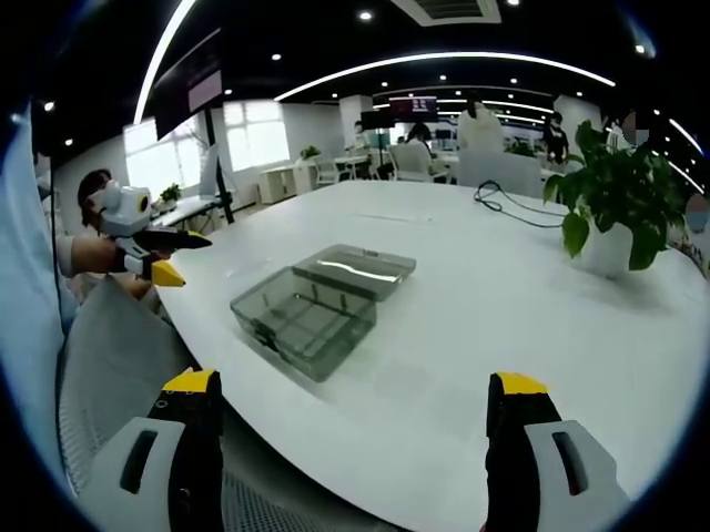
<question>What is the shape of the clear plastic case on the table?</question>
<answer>The clear plastic case is rectangular.</answer>
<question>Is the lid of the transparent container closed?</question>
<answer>No, it is open.</answer>
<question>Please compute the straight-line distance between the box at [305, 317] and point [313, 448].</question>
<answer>18.1 centimeters</answer>
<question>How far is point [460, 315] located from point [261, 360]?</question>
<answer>25.6 centimeters</answer>
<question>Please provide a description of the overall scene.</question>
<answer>The photo shows a bright office viewed through a wide-angle lens, with a white table in the foreground holding a clear plastic case, a dark cable and a potted plant. Two gripper fingers with yellow tips are visible at the bottom, and another gripper device appears on the left. Several people, chairs, screens and windows can be seen in the background beneath a dark ceiling with strip lights.</answer>
